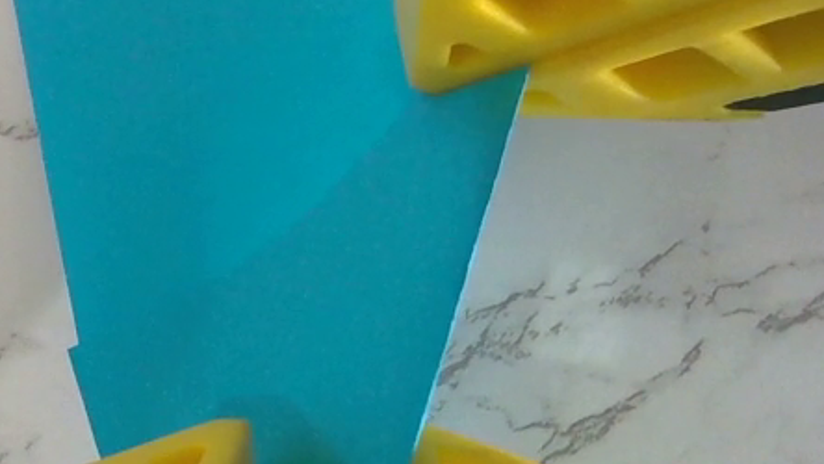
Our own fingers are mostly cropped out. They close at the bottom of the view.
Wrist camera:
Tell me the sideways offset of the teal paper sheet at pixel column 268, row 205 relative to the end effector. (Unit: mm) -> Left 9 mm.
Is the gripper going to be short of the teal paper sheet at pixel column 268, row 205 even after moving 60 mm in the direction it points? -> No.
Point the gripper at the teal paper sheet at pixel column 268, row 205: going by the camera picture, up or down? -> Up.
